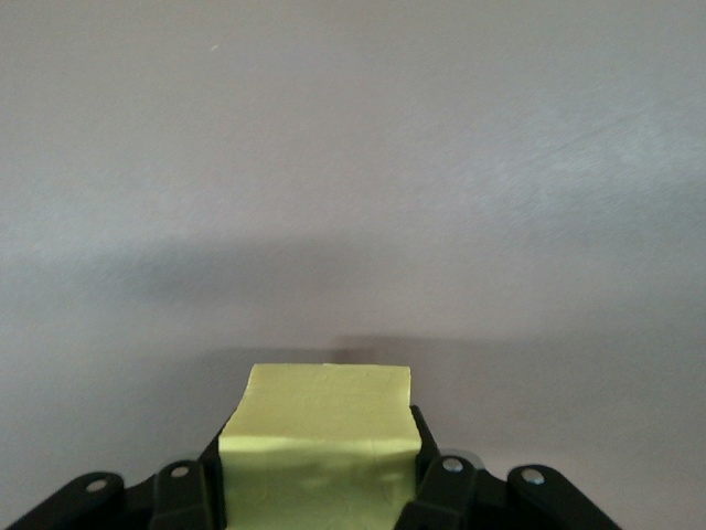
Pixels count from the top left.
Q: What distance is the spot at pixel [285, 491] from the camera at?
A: 4.8 in
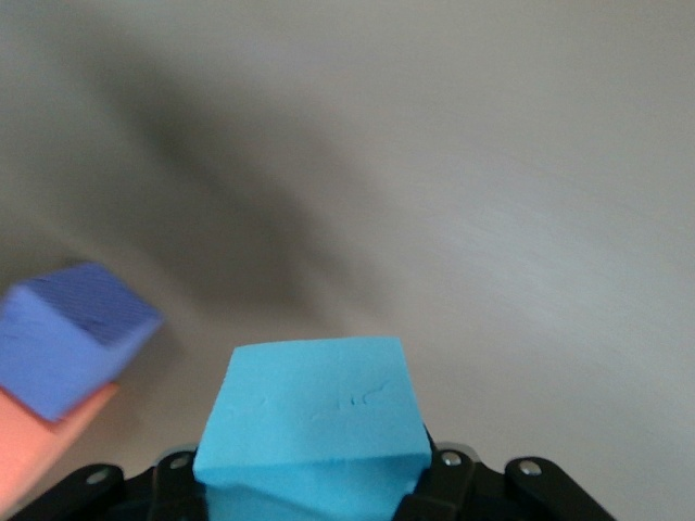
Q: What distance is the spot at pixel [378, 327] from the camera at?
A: 10.9 in
